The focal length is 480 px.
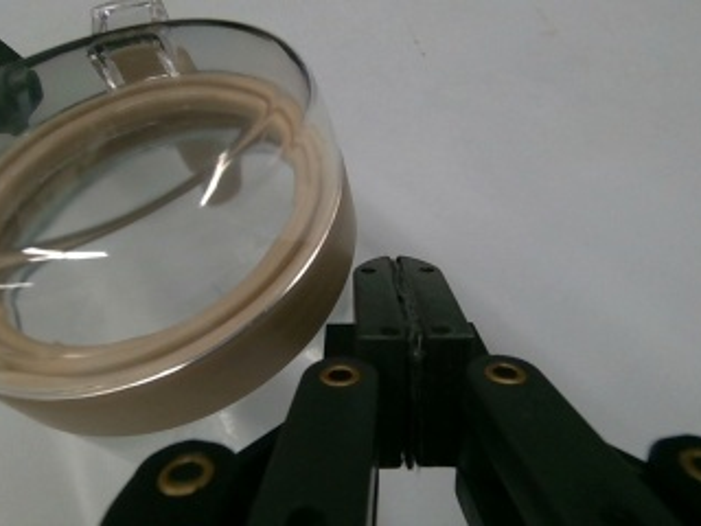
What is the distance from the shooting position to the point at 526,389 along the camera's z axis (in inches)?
2.59

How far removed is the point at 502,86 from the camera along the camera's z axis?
0.243 meters

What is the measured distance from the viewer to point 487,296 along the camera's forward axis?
0.174 metres

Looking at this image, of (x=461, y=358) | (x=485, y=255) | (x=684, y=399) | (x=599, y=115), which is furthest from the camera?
(x=599, y=115)

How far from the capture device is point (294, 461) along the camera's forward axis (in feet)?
0.178

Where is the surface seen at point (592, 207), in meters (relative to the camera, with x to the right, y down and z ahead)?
(0.098, -0.023, 0.193)

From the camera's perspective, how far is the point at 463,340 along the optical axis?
0.075 metres

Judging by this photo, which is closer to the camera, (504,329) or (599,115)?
(504,329)

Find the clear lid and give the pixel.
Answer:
(106, 207)

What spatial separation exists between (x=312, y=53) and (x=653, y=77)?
18.2cm

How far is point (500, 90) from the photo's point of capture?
242 mm

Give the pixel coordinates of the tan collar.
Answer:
[250,318]

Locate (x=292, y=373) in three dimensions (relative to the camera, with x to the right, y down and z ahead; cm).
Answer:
(-2.0, 3.9, 16.6)

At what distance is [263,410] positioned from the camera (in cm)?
15.8

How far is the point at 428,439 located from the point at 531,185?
0.155 metres

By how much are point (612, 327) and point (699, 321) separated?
2.9 cm

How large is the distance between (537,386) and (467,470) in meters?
0.017

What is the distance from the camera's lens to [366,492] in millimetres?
50

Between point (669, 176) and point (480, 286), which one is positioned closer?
point (480, 286)
